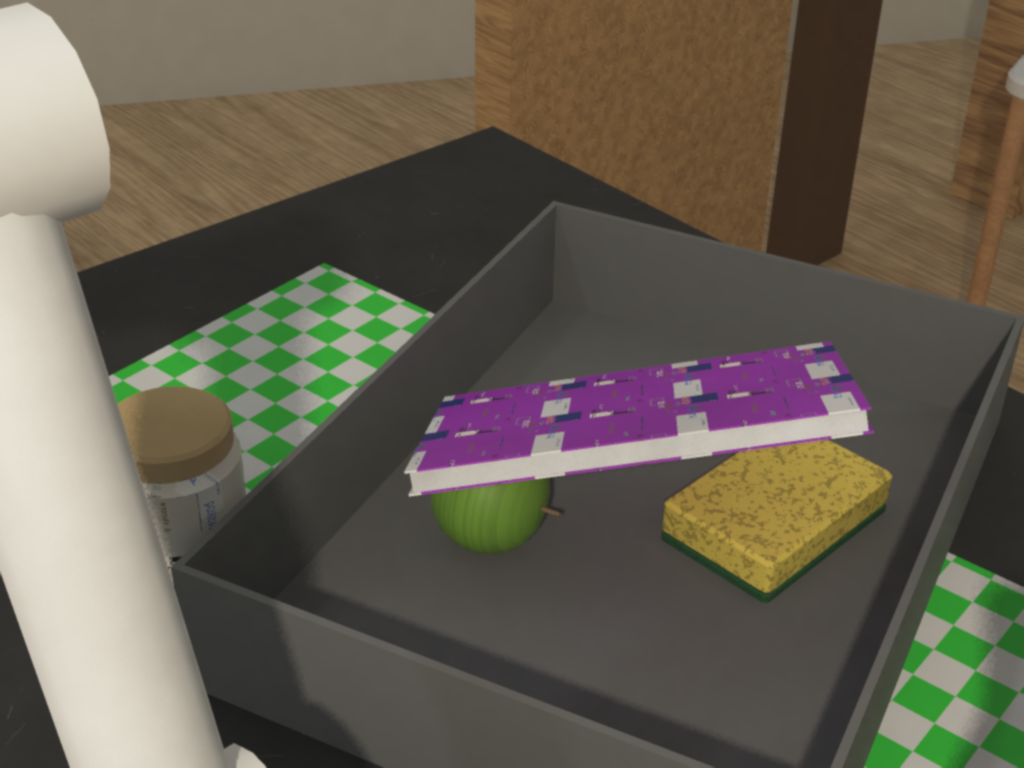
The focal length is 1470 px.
1. Find the distance between the sponge at pixel (775, 513) and pixel (247, 464). (Unit: millimeters) A rough figure will do.
299 millimeters.
2. Tell me the distance between the camera and the sponge at pixel (775, 513). (Unit: millimeters) A rough figure will do.
767 millimeters.
3. Depth estimate for the book at pixel (639, 418), please. (Unit: millimeters) A rough figure will do.
688 millimeters.
